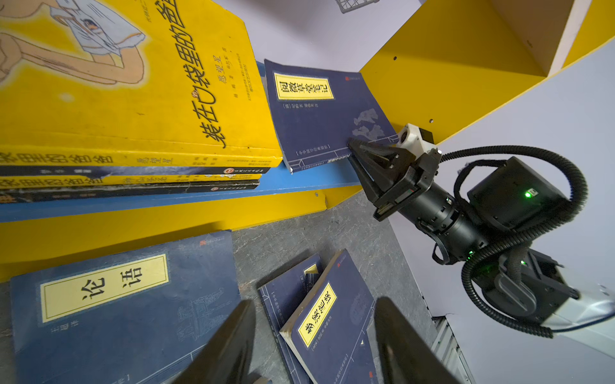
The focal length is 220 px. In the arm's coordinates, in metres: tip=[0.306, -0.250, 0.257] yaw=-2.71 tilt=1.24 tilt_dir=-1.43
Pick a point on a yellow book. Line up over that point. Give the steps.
Yellow book: at (131, 83)
Going straight down, the gripper lands at: (174, 347)
Offset right in the picture ~ -0.109 m
Offset up in the picture ~ 0.110 m
Picture right, in the arm's axes = (cos(yaw), sin(yaw)) = (cos(-2.71), sin(-2.71)) = (-0.908, -0.418)
Picture up, in the arm's axes = (-sin(yaw), cos(yaw)) = (0.418, -0.908)
Move = offset right * picture right + offset up * picture up = -0.109 * (-0.908, -0.418) + 0.110 * (0.418, -0.908) = (0.145, -0.054) m
Goal = tip + move = (0.306, -0.250) + (0.145, -0.054) = (0.451, -0.304) m
Distance to move = sqrt(0.145**2 + (-0.054)**2) = 0.155 m
Lined up before moving (within 0.02 m)? 0.155 >= 0.02, so no
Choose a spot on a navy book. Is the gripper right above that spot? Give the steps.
Navy book: at (116, 319)
Going straight down, the gripper lands at: (174, 347)
Offset right in the picture ~ -0.061 m
Offset up in the picture ~ 0.018 m
Picture right, in the arm's axes = (cos(yaw), sin(yaw)) = (cos(-2.71), sin(-2.71)) = (-0.908, -0.418)
Picture up, in the arm's axes = (-sin(yaw), cos(yaw)) = (0.418, -0.908)
Move = offset right * picture right + offset up * picture up = -0.061 * (-0.908, -0.418) + 0.018 * (0.418, -0.908) = (0.063, 0.009) m
Goal = tip + move = (0.306, -0.250) + (0.063, 0.009) = (0.369, -0.241) m
Distance to move = sqrt(0.063**2 + 0.009**2) = 0.064 m
Lined up (within 0.02 m)? 0.064 >= 0.02, so no
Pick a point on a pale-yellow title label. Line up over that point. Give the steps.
Pale-yellow title label: at (69, 295)
Going straight down, the gripper lands at: (174, 347)
Offset right in the picture ~ -0.102 m
Offset up in the picture ~ 0.032 m
Picture right, in the arm's axes = (cos(yaw), sin(yaw)) = (cos(-2.71), sin(-2.71)) = (-0.908, -0.418)
Picture up, in the arm's axes = (-sin(yaw), cos(yaw)) = (0.418, -0.908)
Move = offset right * picture right + offset up * picture up = -0.102 * (-0.908, -0.418) + 0.032 * (0.418, -0.908) = (0.106, 0.014) m
Goal = tip + move = (0.306, -0.250) + (0.106, 0.014) = (0.412, -0.236) m
Distance to move = sqrt(0.106**2 + 0.014**2) = 0.107 m
Lined up before moving (within 0.02 m)? 0.107 >= 0.02, so no
